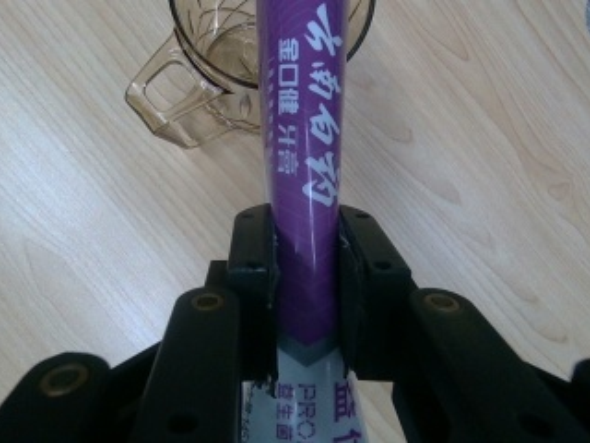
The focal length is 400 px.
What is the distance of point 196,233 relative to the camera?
23.9 cm

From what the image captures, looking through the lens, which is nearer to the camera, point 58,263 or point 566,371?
point 58,263

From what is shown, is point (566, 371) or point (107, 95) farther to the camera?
point (566, 371)

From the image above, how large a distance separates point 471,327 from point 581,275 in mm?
270

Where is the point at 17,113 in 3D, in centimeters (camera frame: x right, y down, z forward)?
(-16.3, -6.3, 22.1)

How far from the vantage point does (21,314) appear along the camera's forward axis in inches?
8.75

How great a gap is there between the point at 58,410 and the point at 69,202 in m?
0.208

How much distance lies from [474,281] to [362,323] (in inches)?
8.55

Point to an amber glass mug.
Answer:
(227,63)

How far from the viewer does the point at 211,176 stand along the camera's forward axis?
24.1cm

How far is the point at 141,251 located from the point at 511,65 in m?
0.265

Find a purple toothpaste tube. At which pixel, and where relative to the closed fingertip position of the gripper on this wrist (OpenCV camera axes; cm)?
(305,157), offset (0.3, -2.0, -2.7)

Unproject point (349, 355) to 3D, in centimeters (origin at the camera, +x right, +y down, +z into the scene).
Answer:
(1.1, 2.8, 8.6)

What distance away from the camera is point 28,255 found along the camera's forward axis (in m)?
0.223

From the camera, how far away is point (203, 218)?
240mm

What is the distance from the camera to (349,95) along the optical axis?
0.836 ft

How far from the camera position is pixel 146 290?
0.770 ft

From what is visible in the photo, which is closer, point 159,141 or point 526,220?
point 159,141

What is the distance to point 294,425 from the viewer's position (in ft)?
0.283
